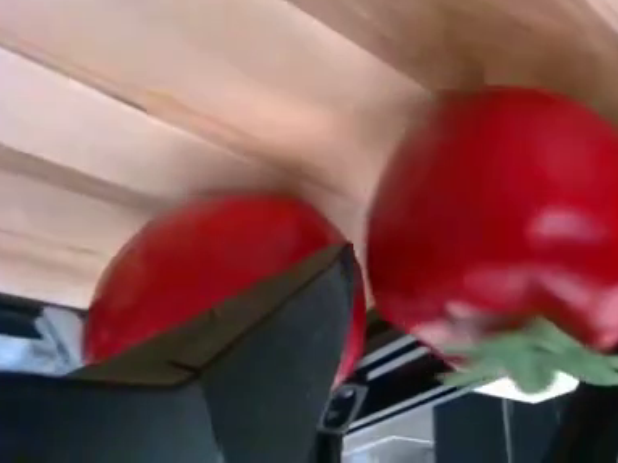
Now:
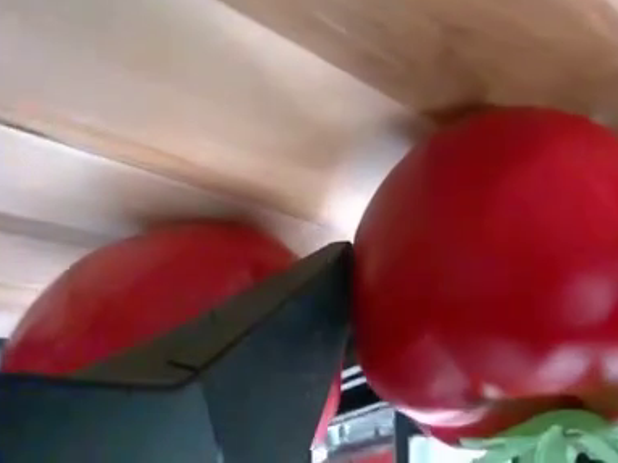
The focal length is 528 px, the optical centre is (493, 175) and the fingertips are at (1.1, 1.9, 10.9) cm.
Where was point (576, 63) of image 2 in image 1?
[556, 43]
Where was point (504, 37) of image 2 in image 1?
[494, 21]
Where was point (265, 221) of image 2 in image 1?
[303, 193]
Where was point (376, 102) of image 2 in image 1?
[393, 79]
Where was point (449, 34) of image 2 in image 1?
[450, 20]
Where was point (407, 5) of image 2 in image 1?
out of view
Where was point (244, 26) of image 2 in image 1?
[286, 10]
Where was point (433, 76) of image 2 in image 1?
[438, 56]
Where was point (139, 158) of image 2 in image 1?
[202, 129]
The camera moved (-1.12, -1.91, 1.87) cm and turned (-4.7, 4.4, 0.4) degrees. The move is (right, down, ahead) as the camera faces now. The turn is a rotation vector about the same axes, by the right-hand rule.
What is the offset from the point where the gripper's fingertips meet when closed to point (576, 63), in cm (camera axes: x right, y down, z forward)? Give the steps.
Same point in image 1: (556, 43)
Lens distortion: small
Without the rotation = (556, 43) rotated by (4.7, -4.4, -0.4) degrees = (515, -3)
Shift in y = -3 − 63 = -66 px
Pixels from centre = -3 − 175 = -178 px
Depth = (focal length × move down − pixels from centre × move ahead) ÷ shift = (528 × (-1.91) − (-178) × 1.87) ÷ (-66) = (-1008.48 − (-332.86)) ÷ (-66) = -675.62 ÷ (-66) = 10.2 cm
Right of the camera = (x − centre x) × depth ÷ focal length = (576 − 493) × 10.2 ÷ 528 = 1.6 cm
Down from the camera = (y − centre y) × depth ÷ focal length = (63 − 175) × 10.2 ÷ 528 = -2.2 cm
From the fingertips = (right, down, depth) − fingertips = (1.6, -2.2, 10.2) − (1.1, 1.9, 10.9) = (0.5, -4.1, -0.7) cm
Would closing now pinch that exact spot? no
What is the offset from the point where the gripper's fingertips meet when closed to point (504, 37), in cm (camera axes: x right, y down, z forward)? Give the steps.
Same point in image 1: (494, 21)
Lens distortion: small
Without the rotation = (494, 21) rotated by (4.7, -4.4, -0.4) degrees = (452, -28)
Shift in y = -28 − 37 = -65 px
Pixels from centre = -28 − 175 = -203 px
Depth = (focal length × move down − pixels from centre × move ahead) ÷ shift = (528 × (-1.91) − (-203) × 1.87) ÷ (-65) = (-1008.48 − (-379.61)) ÷ (-65) = -628.87 ÷ (-65) = 9.7 cm
Right of the camera = (x − centre x) × depth ÷ focal length = (504 − 493) × 9.7 ÷ 528 = 0.2 cm
Down from the camera = (y − centre y) × depth ÷ focal length = (37 − 175) × 9.7 ÷ 528 = -2.5 cm
From the fingertips = (right, down, depth) − fingertips = (0.2, -2.5, 9.7) − (1.1, 1.9, 10.9) = (-0.9, -4.4, -1.2) cm
Would closing now pinch that exact spot? no
